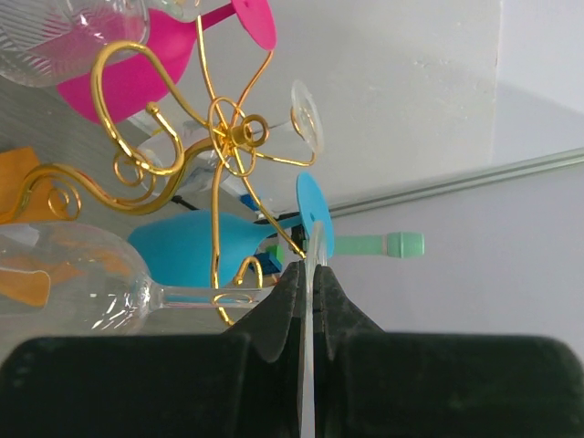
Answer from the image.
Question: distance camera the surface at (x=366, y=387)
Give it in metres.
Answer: 0.031 m

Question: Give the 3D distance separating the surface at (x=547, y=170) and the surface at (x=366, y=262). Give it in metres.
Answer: 0.488 m

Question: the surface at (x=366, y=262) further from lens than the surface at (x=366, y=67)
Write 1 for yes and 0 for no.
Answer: 1

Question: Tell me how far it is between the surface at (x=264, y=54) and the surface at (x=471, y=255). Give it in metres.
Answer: 0.663 m

